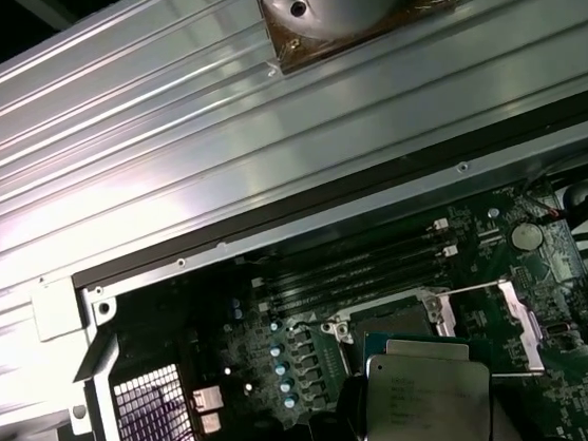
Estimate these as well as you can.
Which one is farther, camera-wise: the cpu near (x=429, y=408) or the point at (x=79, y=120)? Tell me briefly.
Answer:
Farther: the point at (x=79, y=120)
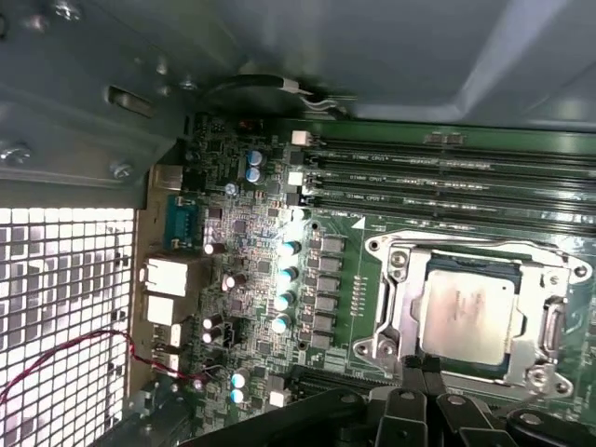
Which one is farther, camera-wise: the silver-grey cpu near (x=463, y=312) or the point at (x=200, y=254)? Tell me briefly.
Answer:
Farther: the point at (x=200, y=254)
